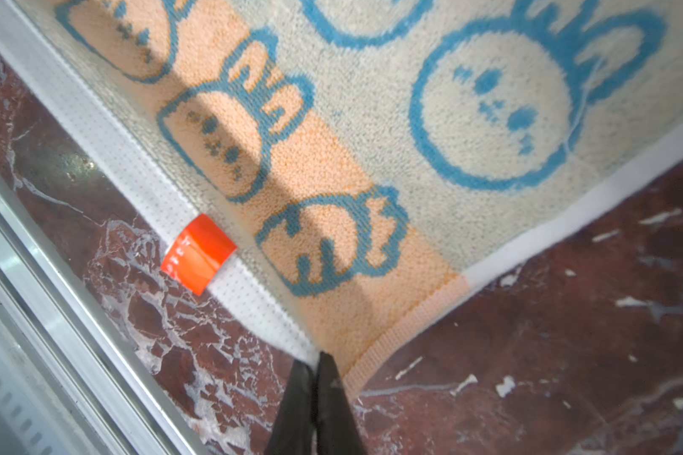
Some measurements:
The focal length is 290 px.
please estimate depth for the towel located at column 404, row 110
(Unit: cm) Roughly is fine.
10 cm
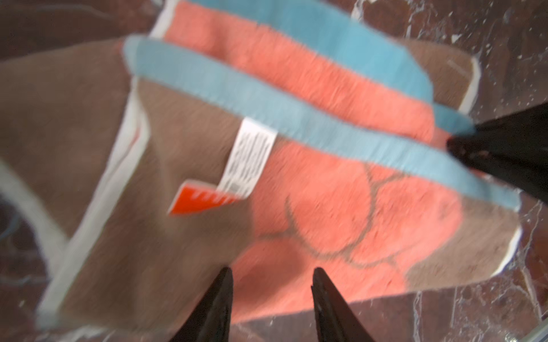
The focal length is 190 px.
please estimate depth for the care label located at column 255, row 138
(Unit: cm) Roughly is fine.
8 cm
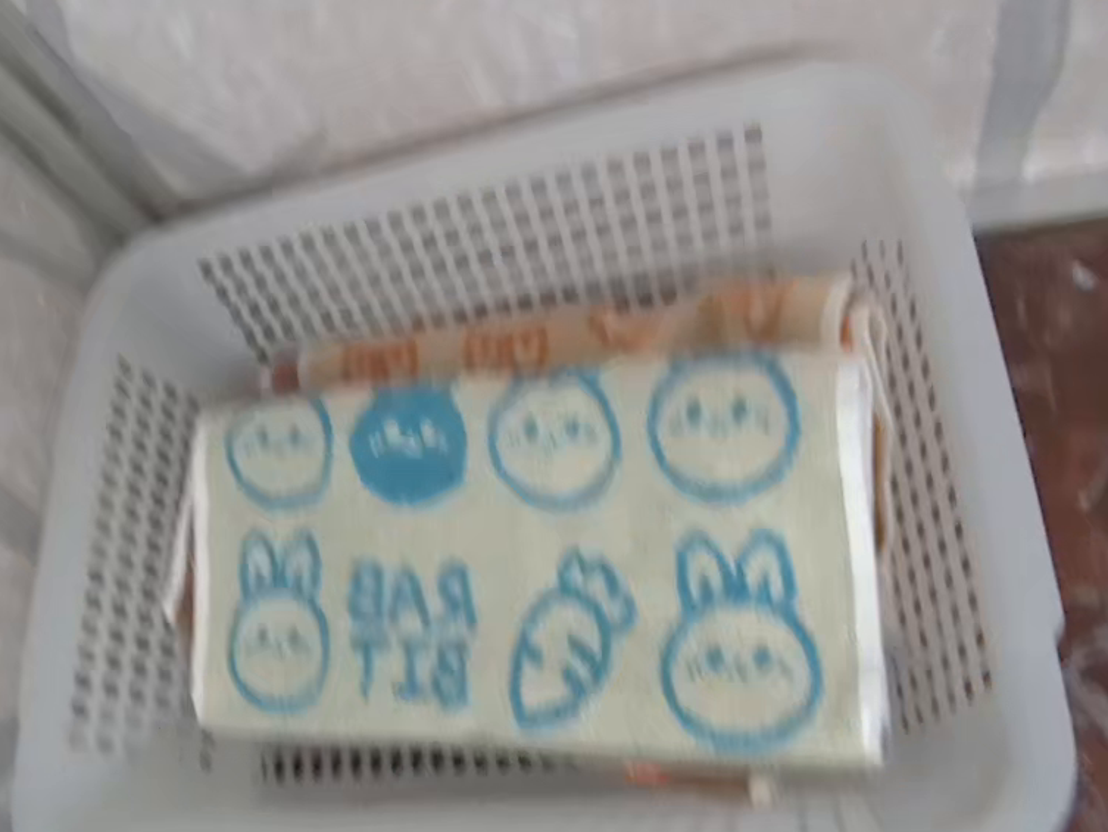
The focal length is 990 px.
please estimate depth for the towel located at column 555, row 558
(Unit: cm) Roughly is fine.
36 cm
